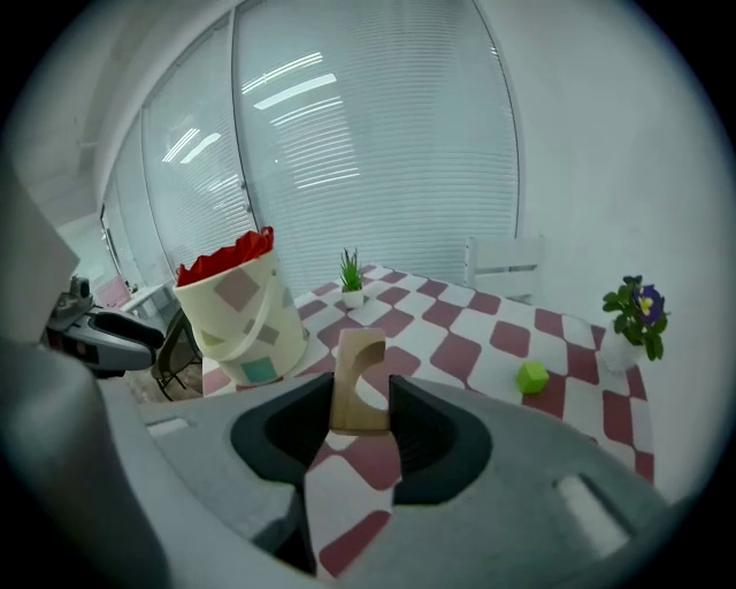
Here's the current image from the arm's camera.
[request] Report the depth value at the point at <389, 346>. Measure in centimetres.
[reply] 29.3 cm
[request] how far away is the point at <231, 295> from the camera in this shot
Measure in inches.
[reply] 7.2 in
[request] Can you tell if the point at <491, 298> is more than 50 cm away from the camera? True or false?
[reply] False
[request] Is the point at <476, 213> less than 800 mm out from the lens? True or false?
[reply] True
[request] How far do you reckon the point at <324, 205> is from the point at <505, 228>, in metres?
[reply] 0.710 m
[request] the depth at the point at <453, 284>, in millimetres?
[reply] 450 mm
